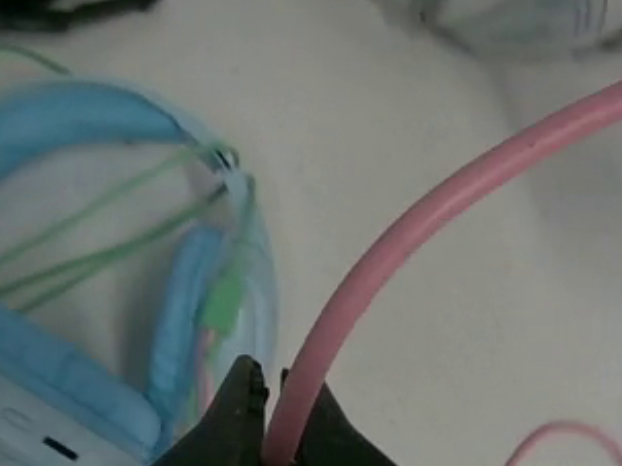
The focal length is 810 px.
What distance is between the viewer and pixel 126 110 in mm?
404

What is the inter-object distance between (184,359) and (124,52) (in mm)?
219

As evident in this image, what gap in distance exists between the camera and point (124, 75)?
0.470 metres

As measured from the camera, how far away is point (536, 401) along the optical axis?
472 millimetres

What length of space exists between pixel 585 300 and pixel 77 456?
1.078 ft

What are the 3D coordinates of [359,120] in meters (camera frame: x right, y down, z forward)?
(0.029, -0.069, 0.503)

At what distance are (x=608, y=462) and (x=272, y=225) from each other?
0.238 metres

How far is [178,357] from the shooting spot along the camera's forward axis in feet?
1.101

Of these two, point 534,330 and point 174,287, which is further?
point 534,330

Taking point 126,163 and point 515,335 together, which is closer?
point 126,163

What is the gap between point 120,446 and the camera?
0.315m

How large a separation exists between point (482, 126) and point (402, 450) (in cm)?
21.4

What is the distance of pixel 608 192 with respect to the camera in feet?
1.757

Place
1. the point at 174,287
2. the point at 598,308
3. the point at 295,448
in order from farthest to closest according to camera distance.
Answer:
the point at 598,308 → the point at 174,287 → the point at 295,448

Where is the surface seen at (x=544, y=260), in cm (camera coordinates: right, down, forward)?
(14.4, 1.7, 50.5)

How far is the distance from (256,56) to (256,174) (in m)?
0.078

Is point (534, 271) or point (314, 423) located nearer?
point (314, 423)

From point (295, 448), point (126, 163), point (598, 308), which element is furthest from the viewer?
point (598, 308)

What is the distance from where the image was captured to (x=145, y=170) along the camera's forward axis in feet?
1.432

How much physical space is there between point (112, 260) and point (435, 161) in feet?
0.689

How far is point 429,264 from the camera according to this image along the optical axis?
48.2 cm

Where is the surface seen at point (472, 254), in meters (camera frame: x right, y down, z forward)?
(0.097, 0.013, 0.493)

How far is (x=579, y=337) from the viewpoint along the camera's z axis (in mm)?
494
